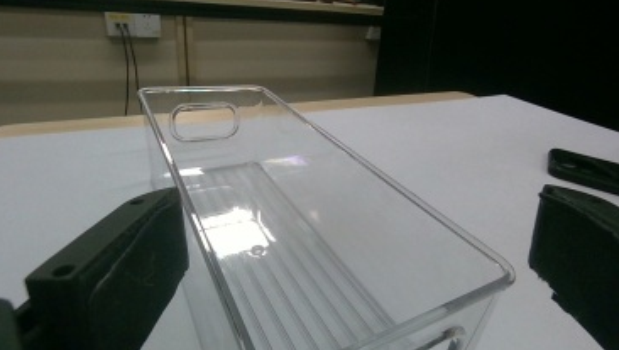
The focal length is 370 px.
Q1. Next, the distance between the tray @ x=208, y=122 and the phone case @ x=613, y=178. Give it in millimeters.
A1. Straight line: 419 mm.

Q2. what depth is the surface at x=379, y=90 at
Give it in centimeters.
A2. Depth: 157.1 cm.

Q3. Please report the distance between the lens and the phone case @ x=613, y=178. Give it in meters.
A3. That's 0.380 m.

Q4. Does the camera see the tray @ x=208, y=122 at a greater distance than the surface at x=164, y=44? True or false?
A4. false

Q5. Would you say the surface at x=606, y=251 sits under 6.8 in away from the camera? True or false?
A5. true

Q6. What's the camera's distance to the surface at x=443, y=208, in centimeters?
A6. 31.2 cm from the camera.

